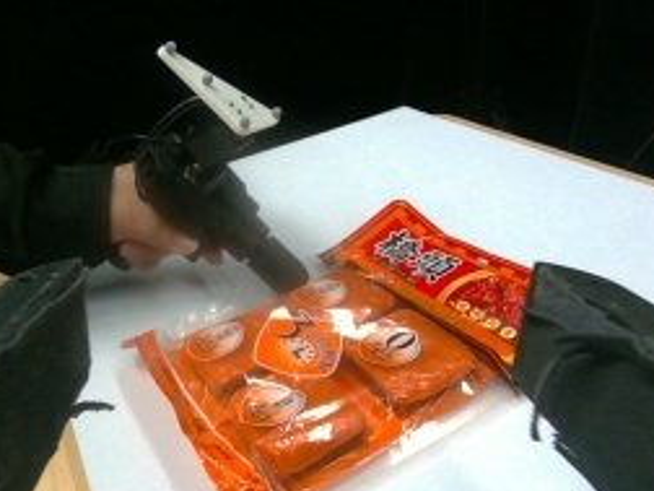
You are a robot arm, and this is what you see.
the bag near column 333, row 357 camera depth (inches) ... 13
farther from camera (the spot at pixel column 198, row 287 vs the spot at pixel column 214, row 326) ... spot at pixel column 198, row 287
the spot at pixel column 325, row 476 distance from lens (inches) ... 11
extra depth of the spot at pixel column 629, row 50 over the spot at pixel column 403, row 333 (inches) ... 43
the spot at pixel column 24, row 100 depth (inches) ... 40
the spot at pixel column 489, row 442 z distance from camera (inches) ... 12
